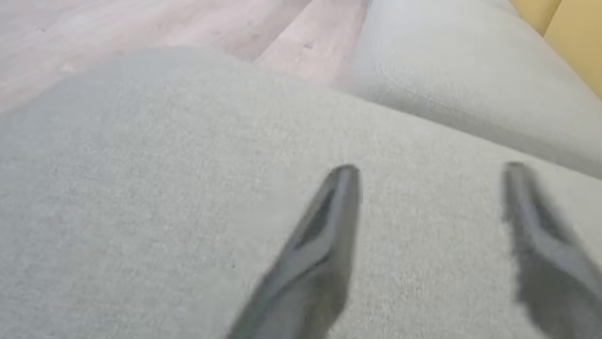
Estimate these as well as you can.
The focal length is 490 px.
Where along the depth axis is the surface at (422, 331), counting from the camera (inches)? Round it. 11in
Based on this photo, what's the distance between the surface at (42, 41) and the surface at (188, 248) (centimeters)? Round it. 111cm
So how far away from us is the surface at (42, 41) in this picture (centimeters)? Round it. 123cm
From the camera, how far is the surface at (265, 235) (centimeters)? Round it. 31cm
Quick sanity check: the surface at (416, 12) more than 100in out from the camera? no
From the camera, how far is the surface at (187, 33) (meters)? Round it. 1.51m
